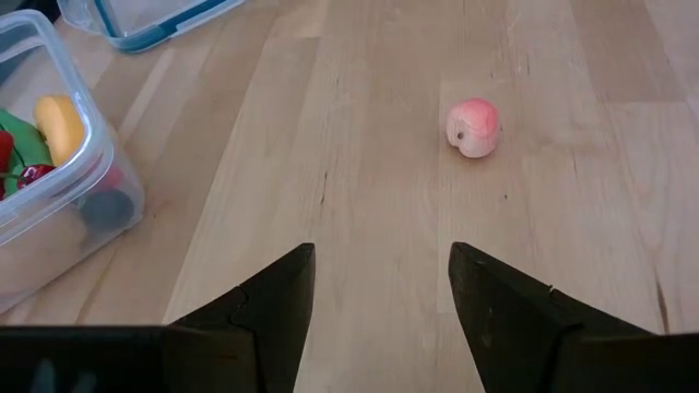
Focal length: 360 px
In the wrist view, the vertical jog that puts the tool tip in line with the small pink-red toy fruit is 3cm up.
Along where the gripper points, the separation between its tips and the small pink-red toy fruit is 10cm.
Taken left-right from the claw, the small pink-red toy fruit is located 5cm to the right.
